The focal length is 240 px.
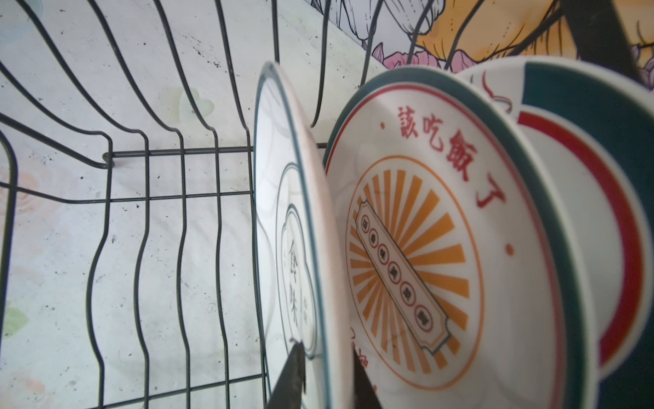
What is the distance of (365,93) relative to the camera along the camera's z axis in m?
0.128

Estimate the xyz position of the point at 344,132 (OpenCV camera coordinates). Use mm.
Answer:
(10, -43, 157)

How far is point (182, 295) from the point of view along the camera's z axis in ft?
0.623

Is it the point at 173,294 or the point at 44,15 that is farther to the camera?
the point at 44,15

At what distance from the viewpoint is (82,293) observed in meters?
0.179

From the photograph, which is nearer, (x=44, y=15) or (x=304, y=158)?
(x=304, y=158)

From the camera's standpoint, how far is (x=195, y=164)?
0.217 m

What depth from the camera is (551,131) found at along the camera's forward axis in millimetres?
101

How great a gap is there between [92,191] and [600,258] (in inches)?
12.62

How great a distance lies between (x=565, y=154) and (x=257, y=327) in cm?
21.5

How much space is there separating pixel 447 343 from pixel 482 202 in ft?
0.187

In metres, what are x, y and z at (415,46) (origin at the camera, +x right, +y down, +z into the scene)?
(0.090, -0.151, 0.258)

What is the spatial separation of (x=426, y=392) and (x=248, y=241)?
163 mm

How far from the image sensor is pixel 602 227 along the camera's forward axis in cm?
8.8

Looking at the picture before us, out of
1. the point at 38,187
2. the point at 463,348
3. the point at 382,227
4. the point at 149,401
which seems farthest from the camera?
the point at 38,187

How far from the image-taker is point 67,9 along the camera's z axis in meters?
0.234

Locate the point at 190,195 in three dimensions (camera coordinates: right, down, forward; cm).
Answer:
(-12.2, -0.7, 20.8)

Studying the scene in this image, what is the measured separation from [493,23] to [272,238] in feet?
0.791

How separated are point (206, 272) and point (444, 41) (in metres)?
0.296

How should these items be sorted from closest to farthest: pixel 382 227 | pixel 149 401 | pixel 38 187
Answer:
pixel 382 227
pixel 149 401
pixel 38 187

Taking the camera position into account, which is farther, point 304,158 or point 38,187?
point 38,187

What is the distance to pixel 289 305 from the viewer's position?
0.443 ft

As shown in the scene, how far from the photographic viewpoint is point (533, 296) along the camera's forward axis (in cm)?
6.2
